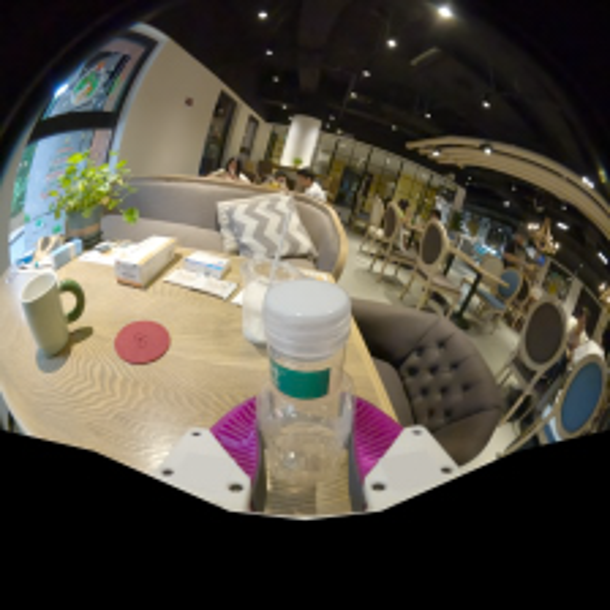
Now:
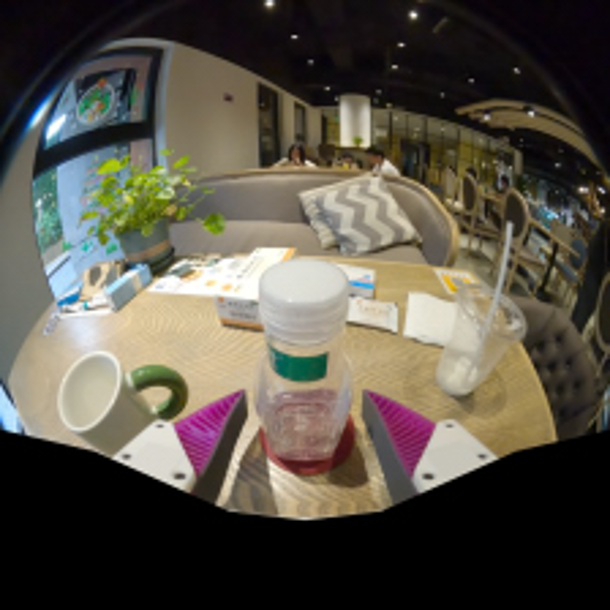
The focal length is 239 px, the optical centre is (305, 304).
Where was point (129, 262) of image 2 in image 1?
[70, 236]
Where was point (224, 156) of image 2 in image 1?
[168, 158]
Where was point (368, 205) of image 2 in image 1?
[271, 219]
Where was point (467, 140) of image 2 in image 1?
[409, 173]
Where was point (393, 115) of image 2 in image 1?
[340, 142]
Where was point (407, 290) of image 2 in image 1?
[255, 277]
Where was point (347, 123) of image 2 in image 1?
[292, 143]
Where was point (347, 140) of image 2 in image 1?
[287, 159]
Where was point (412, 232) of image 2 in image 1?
[308, 247]
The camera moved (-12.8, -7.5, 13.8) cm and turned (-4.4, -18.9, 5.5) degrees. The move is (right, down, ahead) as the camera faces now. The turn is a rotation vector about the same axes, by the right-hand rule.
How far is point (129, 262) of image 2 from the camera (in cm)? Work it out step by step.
Match in image 1: (70, 236)
Lens distortion: too large to triangulate
Depth by eye ≈ 44.0 cm
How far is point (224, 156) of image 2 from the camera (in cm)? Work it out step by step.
Match in image 1: (168, 158)
Lens distortion: too large to triangulate
Depth by eye ≈ 216.1 cm
